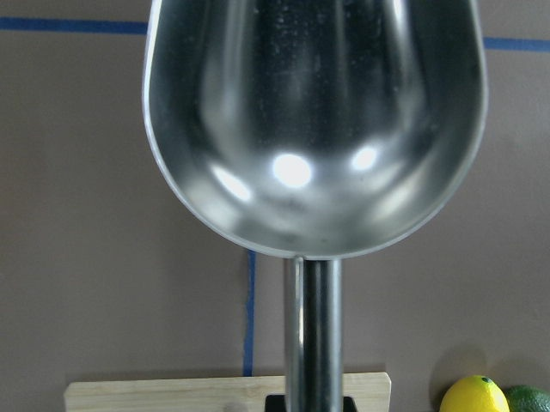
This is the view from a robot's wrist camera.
### When you look at this picture and think about how far things are from the camera, which would you say is nearer, the spot at (200, 188) or the spot at (492, 112)?
spot at (200, 188)

### When you look at this picture and think about how far things are from the camera, which would you say is nearer, the spot at (112, 29) or the spot at (164, 342)?
spot at (112, 29)

### When you look at this picture and think about how far things are from the camera, which would you say is nearer, the spot at (315, 386) or the spot at (519, 62)?
spot at (315, 386)

### Not the pixel distance, the real one: how far is the spot at (112, 29) from the spot at (315, 386)? Measure in cm.
33.4

### Now find how far the spot at (519, 62) is from the spot at (164, 342). Measure in cm.
43.1

### Checking: how far is the spot at (3, 355) from my camera right now? Measure in cm.
39.0

